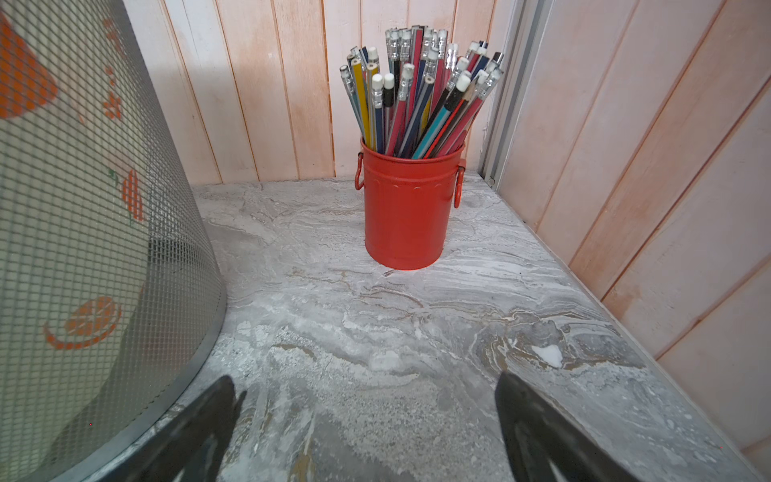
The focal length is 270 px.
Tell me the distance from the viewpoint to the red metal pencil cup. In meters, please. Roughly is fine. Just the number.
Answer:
0.25
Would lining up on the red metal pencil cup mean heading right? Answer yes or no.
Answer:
Yes.
